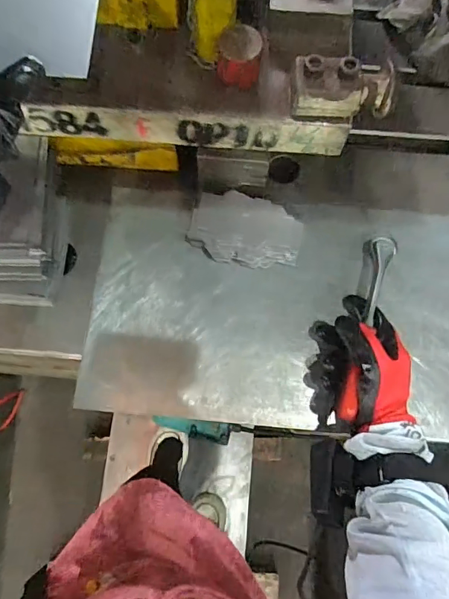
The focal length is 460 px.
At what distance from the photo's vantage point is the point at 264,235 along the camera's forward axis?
1.673 feet

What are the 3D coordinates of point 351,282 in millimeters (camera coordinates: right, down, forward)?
(144, -19, 517)

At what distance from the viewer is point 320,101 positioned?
0.401 meters

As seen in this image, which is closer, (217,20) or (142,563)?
(217,20)

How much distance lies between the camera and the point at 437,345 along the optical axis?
0.499 metres

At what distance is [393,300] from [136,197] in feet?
1.034

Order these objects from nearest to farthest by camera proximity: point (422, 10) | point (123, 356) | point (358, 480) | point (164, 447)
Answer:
1. point (358, 480)
2. point (123, 356)
3. point (422, 10)
4. point (164, 447)

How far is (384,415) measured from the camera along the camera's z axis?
406mm

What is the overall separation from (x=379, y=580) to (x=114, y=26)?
52.2 centimetres

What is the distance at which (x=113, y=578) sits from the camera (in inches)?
19.12

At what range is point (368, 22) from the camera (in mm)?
628

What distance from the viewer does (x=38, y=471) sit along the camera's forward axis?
1.258 metres

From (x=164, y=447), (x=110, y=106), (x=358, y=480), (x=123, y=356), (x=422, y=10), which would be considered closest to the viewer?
(x=358, y=480)

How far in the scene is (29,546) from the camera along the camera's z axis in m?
1.187

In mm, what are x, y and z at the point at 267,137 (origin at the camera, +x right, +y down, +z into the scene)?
(43, -159, 451)

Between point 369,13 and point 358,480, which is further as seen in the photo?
point 369,13

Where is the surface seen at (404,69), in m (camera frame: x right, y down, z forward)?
(0.241, -0.309, 0.614)

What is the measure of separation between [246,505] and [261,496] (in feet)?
0.259

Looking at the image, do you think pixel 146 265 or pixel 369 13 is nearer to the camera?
pixel 146 265

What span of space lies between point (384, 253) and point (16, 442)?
47.25 inches

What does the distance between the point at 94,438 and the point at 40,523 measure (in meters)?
0.252

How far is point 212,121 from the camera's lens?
437 mm

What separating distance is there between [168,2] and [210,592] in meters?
0.557
